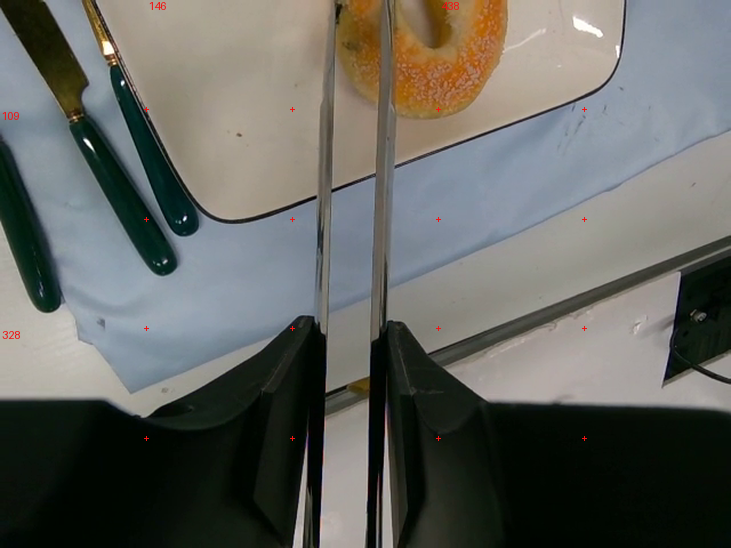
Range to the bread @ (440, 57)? Approximately 8.0 in.
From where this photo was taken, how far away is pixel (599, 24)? Estimated at 9.7 in.
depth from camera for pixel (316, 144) I'd say 9.0 in.
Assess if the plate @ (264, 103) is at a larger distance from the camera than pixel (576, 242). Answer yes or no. No
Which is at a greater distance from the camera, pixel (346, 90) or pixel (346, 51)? Pixel (346, 90) is deeper.
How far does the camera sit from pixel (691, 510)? Roughly 1.1 in from the viewpoint.
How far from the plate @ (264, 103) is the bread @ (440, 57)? They're about 3.3 in apart.
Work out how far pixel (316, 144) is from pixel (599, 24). Looks like 6.7 in.
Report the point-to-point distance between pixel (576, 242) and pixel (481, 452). They're about 13.1 in apart.
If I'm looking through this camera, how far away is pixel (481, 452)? It's roughly 1.4 in from the lens.
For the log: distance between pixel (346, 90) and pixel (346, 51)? Best guess: 1.2 in.
